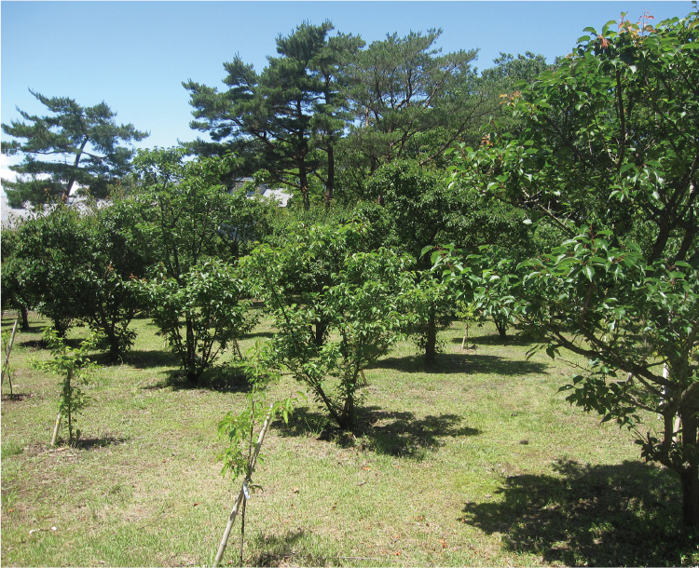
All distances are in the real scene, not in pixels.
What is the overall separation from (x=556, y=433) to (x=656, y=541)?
348 centimetres

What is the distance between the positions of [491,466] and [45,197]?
3079cm

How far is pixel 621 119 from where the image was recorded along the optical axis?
4812 millimetres

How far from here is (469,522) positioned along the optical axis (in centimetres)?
531

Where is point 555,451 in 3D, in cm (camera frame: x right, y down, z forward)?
(295, 240, 749)

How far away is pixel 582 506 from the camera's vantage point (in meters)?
5.71

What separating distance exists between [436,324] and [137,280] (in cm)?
859

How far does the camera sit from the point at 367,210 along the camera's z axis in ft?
48.1

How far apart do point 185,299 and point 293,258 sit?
361 cm

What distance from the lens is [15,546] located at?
4371 millimetres

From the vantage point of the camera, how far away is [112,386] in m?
11.2

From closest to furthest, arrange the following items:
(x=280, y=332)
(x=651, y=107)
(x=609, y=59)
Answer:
1. (x=609, y=59)
2. (x=651, y=107)
3. (x=280, y=332)

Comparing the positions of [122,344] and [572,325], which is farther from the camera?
[122,344]

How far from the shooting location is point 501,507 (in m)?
5.72

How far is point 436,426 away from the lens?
8.72m

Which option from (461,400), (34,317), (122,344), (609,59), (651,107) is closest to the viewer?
(609,59)

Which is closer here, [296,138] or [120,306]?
[120,306]

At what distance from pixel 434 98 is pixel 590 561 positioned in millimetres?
25457

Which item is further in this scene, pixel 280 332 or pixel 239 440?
pixel 280 332

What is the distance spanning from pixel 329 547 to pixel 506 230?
35.1 ft

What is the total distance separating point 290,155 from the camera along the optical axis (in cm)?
2897

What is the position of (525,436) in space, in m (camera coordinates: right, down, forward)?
(2.75, 2.38, 8.17)

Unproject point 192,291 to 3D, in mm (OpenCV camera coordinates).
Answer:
(-3071, 155, 10211)
